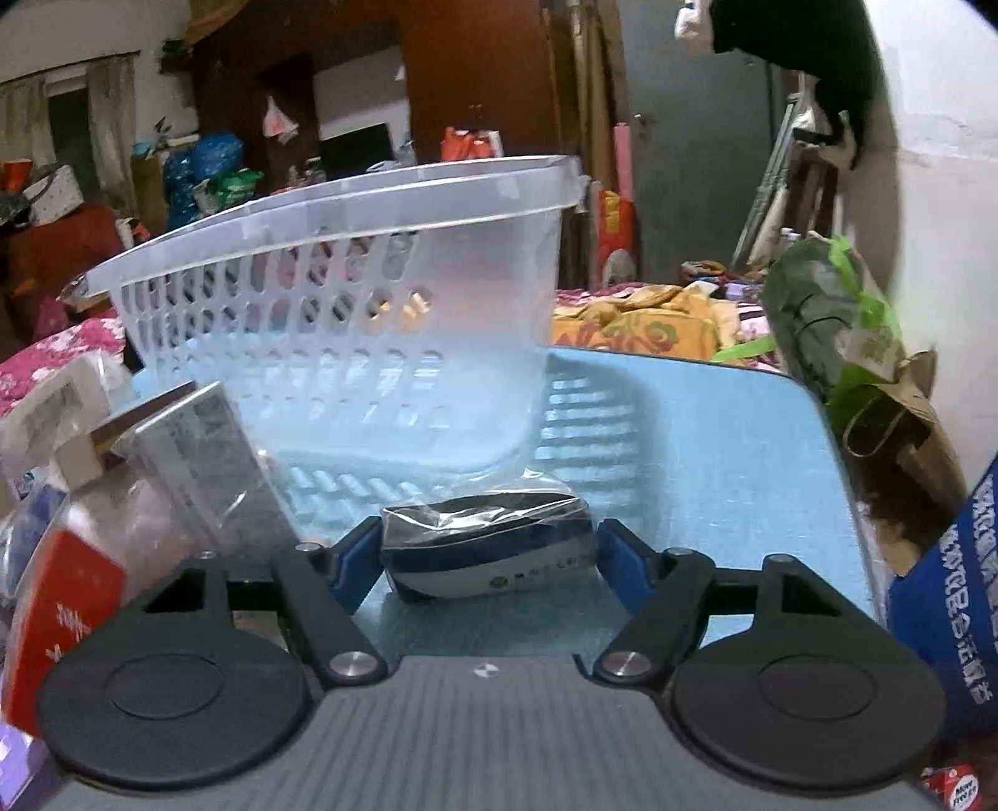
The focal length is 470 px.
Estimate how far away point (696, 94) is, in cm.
176.3
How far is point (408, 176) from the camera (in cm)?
30.9
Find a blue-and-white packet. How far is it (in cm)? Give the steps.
Location: (486, 559)
Edges: (380, 560), (593, 526)
Size in the image = sqrt((593 - 380)**2 + (560 - 526)**2) = 216 px
Physical size ~ 5.7 cm
Depth = focal length * physical size / size in the image = 470 * 5.7 / 216 = 12.4 cm
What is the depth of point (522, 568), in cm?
12.3
